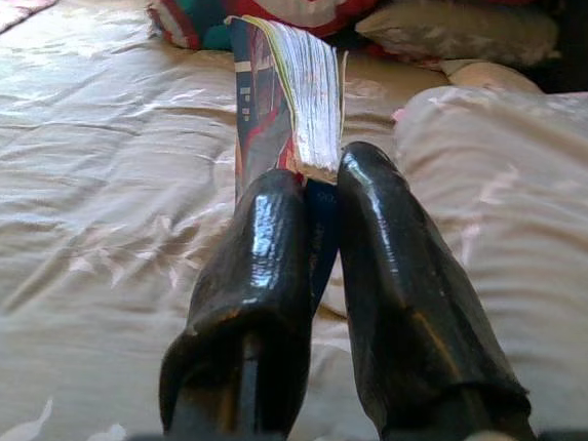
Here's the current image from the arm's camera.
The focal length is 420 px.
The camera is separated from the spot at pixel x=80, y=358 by 34 centimeters.
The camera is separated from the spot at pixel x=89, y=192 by 51 centimeters.
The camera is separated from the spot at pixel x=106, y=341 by 35 centimeters.
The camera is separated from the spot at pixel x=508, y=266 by 32 centimeters.
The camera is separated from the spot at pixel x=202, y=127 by 66 centimeters.
